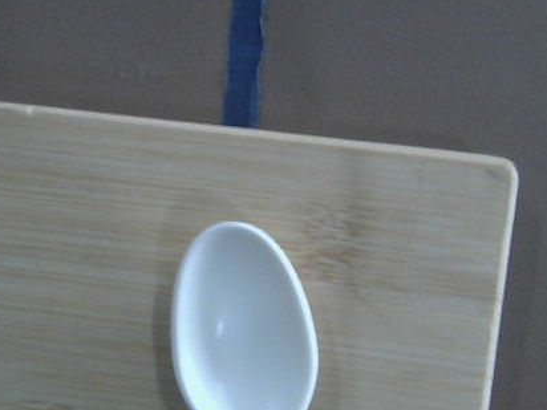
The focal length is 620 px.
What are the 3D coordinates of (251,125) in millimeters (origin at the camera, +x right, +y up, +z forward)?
(-6, 21, 166)

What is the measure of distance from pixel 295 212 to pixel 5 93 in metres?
0.085

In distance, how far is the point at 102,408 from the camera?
0.147m

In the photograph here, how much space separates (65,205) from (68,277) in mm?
18

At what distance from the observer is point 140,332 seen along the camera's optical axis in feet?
0.487

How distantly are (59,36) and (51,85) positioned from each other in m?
0.013

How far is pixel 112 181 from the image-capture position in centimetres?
14.9

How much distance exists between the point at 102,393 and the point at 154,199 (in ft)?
0.163

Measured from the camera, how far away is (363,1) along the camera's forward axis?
168mm

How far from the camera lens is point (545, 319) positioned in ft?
0.549

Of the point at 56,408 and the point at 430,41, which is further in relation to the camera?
the point at 430,41

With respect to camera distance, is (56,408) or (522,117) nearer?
(56,408)

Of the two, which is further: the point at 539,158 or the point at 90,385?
the point at 539,158

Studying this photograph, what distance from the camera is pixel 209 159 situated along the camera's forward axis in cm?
15.0

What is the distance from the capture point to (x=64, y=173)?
14.9cm

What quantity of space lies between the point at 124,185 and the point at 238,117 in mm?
37

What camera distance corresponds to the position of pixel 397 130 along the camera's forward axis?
167mm

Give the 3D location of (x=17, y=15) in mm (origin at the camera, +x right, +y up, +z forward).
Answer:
(-69, 51, 164)

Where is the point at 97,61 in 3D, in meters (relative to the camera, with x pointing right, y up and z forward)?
(-0.047, 0.039, 0.164)

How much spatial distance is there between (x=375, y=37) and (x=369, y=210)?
4.8cm

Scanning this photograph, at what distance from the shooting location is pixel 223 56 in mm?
166
